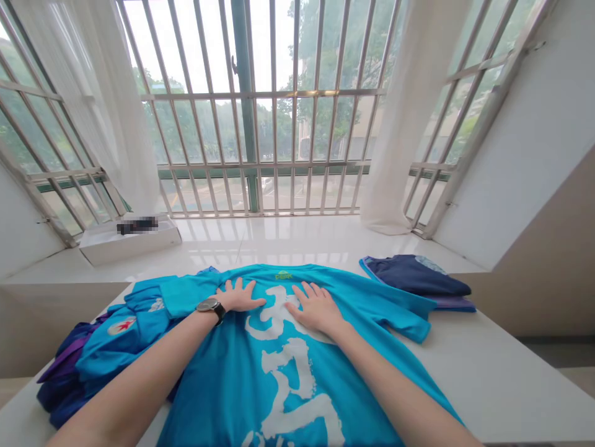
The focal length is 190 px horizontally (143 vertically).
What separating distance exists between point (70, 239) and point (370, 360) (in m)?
1.36

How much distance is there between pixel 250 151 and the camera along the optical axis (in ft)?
3.50

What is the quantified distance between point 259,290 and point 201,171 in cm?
96.2

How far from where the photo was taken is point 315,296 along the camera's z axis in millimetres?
499

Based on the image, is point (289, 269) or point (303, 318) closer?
point (303, 318)

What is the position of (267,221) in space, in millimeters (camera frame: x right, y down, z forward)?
(-209, -19, 1295)

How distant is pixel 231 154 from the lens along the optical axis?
1.06m

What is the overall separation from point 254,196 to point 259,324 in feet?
3.31

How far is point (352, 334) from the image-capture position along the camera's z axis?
14.78 inches

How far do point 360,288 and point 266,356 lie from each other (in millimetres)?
305

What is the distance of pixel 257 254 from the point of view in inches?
59.32

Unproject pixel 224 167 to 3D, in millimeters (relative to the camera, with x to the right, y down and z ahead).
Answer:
(-427, -429, 1066)

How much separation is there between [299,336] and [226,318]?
0.16 metres

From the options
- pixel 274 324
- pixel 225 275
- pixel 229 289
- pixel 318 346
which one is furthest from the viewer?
pixel 225 275

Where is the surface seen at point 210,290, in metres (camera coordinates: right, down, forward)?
(-0.225, 0.226, 0.468)

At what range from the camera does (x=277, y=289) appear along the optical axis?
1.759ft

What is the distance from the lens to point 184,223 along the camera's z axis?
49.94 inches

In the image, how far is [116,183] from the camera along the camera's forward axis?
996 millimetres

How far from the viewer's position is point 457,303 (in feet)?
1.64

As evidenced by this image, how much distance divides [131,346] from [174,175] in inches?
42.32

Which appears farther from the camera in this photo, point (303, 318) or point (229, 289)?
point (229, 289)

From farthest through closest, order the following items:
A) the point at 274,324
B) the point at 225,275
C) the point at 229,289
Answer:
the point at 225,275 > the point at 229,289 > the point at 274,324
